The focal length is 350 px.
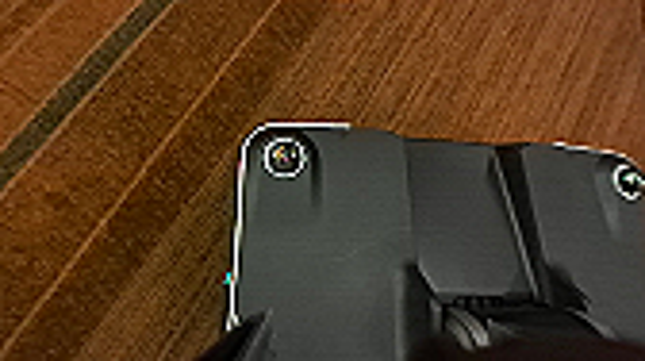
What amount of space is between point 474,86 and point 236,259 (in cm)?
75.9

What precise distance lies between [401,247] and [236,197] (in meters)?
0.217

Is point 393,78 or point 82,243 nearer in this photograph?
point 82,243

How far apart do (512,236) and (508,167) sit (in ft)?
0.348

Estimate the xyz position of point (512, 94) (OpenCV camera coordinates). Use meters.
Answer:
(0.495, -0.226, 0.907)

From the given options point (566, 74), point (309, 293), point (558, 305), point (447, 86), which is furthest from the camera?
point (566, 74)

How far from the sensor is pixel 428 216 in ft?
1.621

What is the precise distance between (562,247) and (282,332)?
1.324 feet

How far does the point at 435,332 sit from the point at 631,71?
1109 millimetres

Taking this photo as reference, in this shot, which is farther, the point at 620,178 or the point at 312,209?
the point at 620,178

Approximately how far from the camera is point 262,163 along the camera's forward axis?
1.444 ft

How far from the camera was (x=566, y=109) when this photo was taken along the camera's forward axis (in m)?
0.936

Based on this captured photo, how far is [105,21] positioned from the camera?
723mm

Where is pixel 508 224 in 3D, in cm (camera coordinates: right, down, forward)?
(27.5, 6.5, 51.4)

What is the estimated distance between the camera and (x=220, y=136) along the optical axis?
720 millimetres

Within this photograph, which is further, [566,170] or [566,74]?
[566,74]

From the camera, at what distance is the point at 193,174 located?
2.284 feet

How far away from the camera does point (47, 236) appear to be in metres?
0.632

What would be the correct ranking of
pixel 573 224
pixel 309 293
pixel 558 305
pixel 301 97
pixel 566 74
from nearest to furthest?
pixel 309 293 < pixel 558 305 < pixel 573 224 < pixel 301 97 < pixel 566 74

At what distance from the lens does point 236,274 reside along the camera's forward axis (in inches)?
15.81

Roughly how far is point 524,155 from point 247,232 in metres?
0.419

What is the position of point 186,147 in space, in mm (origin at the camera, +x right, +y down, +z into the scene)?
(-274, -66, 703)

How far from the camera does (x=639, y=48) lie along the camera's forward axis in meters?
1.028
